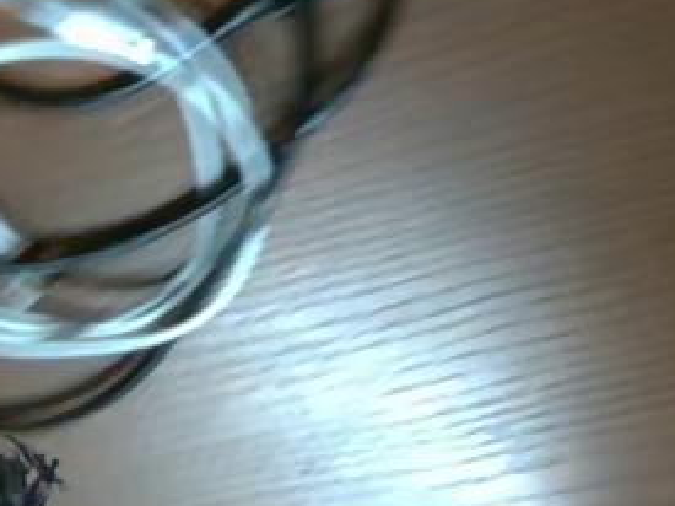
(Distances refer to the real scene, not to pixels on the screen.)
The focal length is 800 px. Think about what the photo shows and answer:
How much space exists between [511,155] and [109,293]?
0.117 meters

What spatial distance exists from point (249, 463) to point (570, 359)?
0.101m

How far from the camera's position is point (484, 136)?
0.674 feet

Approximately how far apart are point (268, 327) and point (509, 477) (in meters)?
0.087

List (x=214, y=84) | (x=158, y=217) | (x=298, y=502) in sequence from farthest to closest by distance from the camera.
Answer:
1. (x=298, y=502)
2. (x=158, y=217)
3. (x=214, y=84)

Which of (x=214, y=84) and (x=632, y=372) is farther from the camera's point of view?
(x=632, y=372)

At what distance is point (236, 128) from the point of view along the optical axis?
7.82 inches

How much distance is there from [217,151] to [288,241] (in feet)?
0.102

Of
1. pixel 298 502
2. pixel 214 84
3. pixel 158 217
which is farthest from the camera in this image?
pixel 298 502

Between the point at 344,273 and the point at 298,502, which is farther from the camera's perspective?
the point at 298,502

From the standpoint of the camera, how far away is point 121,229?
0.222 metres

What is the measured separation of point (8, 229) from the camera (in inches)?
8.79

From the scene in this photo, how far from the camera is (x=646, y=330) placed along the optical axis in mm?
222

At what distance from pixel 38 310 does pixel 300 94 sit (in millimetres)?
98

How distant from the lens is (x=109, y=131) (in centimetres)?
21.2

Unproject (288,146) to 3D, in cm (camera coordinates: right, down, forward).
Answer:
(-1.2, -2.8, 20.9)

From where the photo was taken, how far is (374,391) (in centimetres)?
23.5

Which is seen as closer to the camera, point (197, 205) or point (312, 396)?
point (197, 205)

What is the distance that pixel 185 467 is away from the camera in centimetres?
24.8

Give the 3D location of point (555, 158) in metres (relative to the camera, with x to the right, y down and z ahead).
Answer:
(0.058, -0.025, 0.206)

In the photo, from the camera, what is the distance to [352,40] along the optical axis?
0.199m

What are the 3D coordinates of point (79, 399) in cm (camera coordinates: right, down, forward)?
(-7.5, 4.3, 24.2)

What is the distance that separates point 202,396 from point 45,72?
0.100 meters
